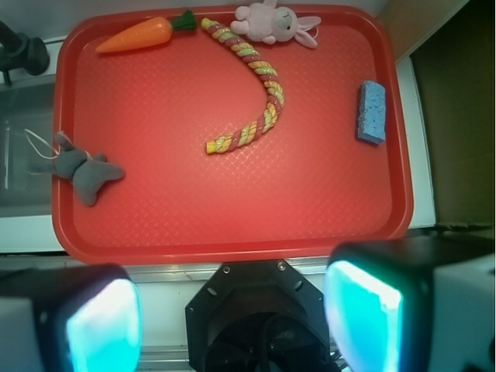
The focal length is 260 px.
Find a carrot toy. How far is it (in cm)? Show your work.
Pixel: (139, 34)
Opposite edges: (143, 21), (148, 46)
Span in the image = sqrt((148 - 143)^2 + (46 - 21)^2) = 25 px
True span ≈ 2.8 cm
Distance from the camera = focal length * true span / span in the image = 260 * 2.8 / 25 = 29.1 cm
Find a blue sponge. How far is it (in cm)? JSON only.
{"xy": [372, 112], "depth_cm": 29.3}
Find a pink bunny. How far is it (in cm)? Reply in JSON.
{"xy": [275, 22], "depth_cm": 28.1}
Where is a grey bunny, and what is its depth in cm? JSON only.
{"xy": [81, 170], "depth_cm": 26.9}
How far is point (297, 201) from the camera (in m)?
0.295
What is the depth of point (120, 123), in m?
0.298
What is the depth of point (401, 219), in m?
0.284
